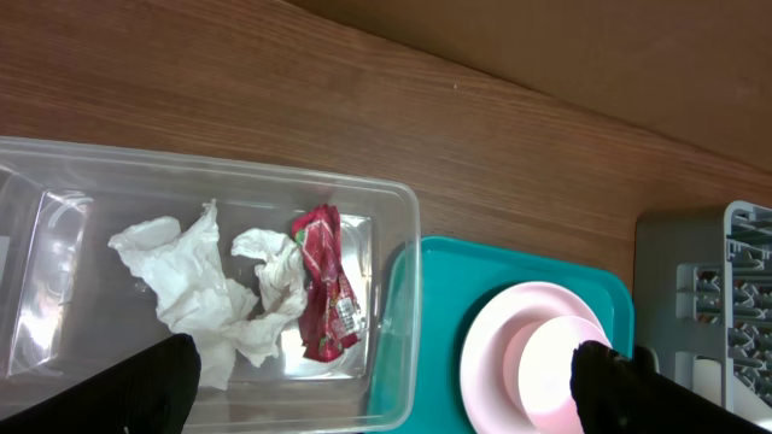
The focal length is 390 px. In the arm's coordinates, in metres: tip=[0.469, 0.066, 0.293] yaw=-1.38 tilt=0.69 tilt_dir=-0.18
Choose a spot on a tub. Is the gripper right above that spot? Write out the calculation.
Tub: pixel (404, 300)
Going straight down, the gripper lands at: (301, 306)
Error right in the picture ≈ 0.077 m
Error up in the picture ≈ 0.008 m
Picture right, in the arm's axes = (cos(yaw), sin(yaw)) = (cos(-1.38), sin(-1.38)) = (0.190, -0.982)
Picture up, in the arm's axes = (-sin(yaw), cos(yaw)) = (0.982, 0.190)
Move = error right * picture right + error up * picture up = 0.077 * (0.190, -0.982) + 0.008 * (0.982, 0.190) = (0.022, -0.074) m
Target = tip + move = (0.469, 0.066) + (0.022, -0.074) = (0.491, -0.008) m
Distance to move = sqrt(0.022^2 + (-0.074)^2) = 0.077 m
Lined up (within 0.02 m)? 0.077 >= 0.02, so no
